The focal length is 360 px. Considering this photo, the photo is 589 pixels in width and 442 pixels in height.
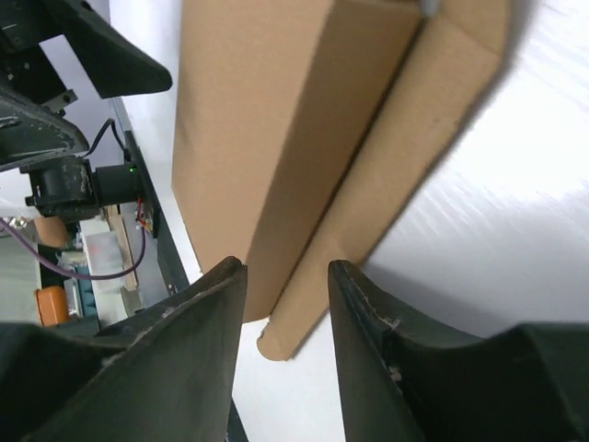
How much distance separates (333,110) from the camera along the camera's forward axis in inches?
4.70

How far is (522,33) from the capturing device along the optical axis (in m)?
0.085

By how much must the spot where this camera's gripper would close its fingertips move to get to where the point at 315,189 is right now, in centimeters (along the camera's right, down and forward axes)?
(1.2, -3.1, 0.0)

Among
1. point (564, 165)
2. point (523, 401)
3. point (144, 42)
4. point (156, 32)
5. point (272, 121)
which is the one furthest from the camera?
point (144, 42)

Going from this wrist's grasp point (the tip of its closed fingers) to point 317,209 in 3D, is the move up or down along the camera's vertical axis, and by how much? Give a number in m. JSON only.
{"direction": "up", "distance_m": 0.023}

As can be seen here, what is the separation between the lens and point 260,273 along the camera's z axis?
19.0cm

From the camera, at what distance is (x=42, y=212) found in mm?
500

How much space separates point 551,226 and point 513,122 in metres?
0.027

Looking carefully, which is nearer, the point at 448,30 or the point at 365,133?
the point at 448,30

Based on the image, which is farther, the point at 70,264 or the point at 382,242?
the point at 70,264

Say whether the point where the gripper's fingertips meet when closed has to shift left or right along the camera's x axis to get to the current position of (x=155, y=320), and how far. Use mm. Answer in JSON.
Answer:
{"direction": "left", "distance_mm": 27}

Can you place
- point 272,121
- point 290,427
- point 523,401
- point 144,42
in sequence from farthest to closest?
1. point 144,42
2. point 290,427
3. point 272,121
4. point 523,401

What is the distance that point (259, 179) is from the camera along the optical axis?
146mm

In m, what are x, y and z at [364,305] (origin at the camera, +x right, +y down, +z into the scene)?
(0.018, 0.022, 0.090)

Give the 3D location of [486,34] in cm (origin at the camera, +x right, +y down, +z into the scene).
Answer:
(5.0, -4.7, 9.2)

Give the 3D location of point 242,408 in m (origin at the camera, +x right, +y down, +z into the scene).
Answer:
(-0.047, 0.181, 0.341)

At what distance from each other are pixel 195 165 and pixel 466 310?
0.167 m

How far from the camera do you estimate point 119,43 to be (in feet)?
0.842

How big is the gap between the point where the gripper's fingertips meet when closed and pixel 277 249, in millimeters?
28

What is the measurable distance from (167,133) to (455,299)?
36.1 centimetres

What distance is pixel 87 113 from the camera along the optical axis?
0.759 metres

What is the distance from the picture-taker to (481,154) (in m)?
0.099

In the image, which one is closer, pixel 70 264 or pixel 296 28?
pixel 296 28

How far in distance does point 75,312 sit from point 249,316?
272.9 cm

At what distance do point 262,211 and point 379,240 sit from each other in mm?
49

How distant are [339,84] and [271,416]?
25.7cm

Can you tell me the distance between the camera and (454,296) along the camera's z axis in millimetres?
115
